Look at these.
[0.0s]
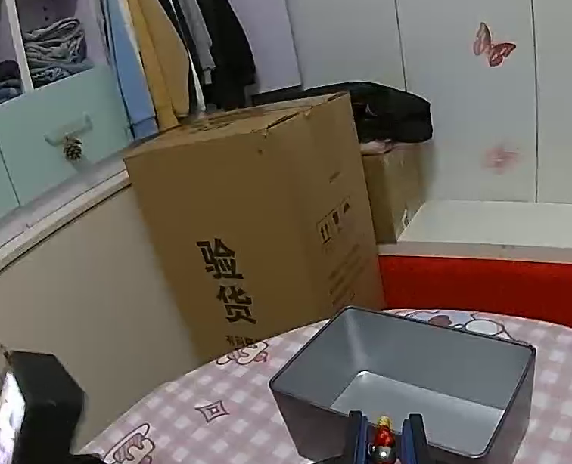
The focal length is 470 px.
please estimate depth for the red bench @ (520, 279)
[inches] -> 41.8 in
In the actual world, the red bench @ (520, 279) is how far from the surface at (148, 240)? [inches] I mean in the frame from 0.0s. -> 36.8 in
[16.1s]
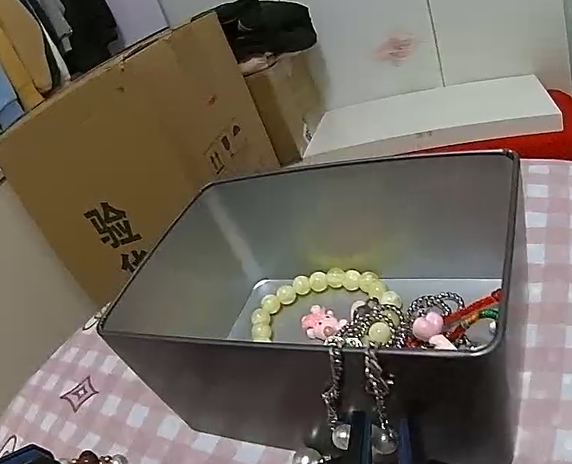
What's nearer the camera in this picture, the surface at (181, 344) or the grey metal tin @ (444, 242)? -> the surface at (181, 344)
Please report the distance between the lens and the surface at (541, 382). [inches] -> 5.7 in
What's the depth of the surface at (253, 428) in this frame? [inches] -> 6.5 in
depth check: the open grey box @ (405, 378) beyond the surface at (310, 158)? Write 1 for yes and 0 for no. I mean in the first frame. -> 0
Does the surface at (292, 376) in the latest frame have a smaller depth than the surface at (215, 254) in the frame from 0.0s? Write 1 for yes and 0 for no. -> 1
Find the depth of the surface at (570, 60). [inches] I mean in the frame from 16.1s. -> 43.0 in
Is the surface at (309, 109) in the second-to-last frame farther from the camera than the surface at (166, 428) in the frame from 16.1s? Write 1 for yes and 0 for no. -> 1
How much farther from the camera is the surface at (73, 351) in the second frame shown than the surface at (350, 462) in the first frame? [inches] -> 7.8 in
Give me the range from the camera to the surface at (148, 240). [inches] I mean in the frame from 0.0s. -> 45.3 in
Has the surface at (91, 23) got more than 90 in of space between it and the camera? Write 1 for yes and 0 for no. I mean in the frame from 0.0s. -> 0
